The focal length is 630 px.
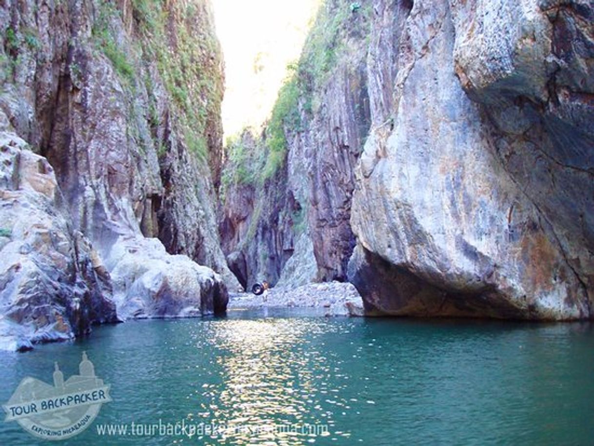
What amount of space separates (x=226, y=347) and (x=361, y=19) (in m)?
28.9

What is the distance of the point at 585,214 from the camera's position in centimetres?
1611

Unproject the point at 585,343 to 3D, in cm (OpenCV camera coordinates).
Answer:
(586, 245, 1278)

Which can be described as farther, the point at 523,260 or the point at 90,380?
the point at 523,260

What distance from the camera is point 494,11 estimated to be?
13.9 meters

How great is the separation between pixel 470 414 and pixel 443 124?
40.9ft

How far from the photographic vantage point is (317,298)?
1318 inches

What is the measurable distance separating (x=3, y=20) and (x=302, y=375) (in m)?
19.6

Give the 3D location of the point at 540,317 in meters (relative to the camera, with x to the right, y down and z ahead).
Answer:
(6.91, 2.67, 17.86)

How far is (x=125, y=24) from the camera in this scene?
35.8 metres

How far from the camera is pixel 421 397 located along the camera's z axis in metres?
8.74

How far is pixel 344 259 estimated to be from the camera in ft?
131

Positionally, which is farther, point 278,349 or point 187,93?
point 187,93

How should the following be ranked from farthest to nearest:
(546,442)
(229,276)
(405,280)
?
(229,276), (405,280), (546,442)

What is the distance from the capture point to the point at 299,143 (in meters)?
49.0

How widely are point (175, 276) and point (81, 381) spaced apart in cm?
1444

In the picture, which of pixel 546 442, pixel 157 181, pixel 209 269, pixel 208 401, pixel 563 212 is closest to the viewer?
pixel 546 442

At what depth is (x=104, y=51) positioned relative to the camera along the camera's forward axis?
31281 mm

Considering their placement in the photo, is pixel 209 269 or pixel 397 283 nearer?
pixel 397 283

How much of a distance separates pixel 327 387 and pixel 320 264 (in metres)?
32.6

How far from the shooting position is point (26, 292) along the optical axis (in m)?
14.2

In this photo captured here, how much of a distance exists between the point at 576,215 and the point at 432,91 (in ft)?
18.7

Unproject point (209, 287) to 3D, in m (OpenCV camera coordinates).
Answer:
(-3.71, 2.73, 26.69)
